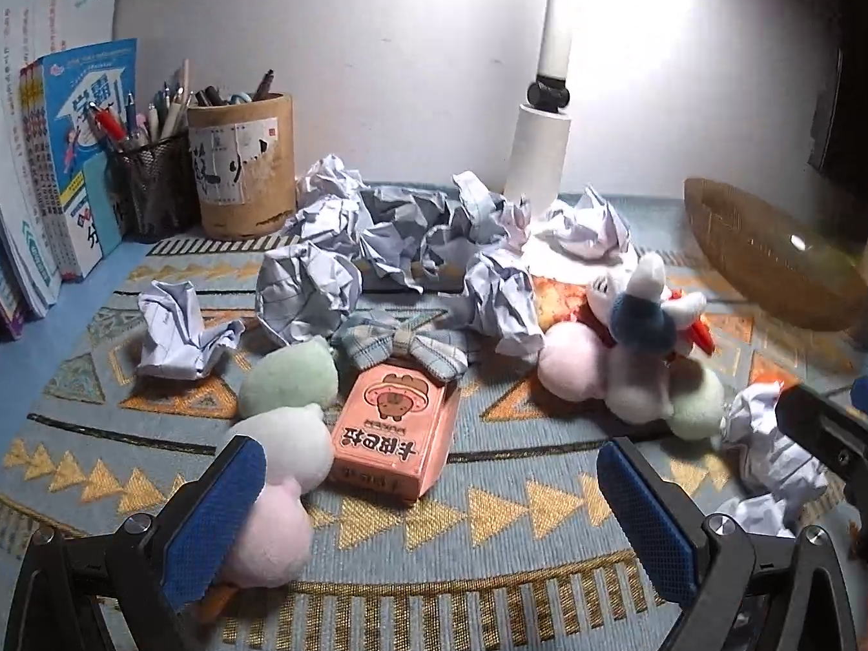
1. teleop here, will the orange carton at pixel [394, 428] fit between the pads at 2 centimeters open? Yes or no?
No
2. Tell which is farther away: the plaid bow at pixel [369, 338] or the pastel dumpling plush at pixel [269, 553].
The plaid bow
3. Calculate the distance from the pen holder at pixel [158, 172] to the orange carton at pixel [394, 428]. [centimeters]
33.2 centimeters
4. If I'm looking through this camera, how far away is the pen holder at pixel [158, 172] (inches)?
11.5 inches
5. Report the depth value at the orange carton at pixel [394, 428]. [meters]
0.160 meters
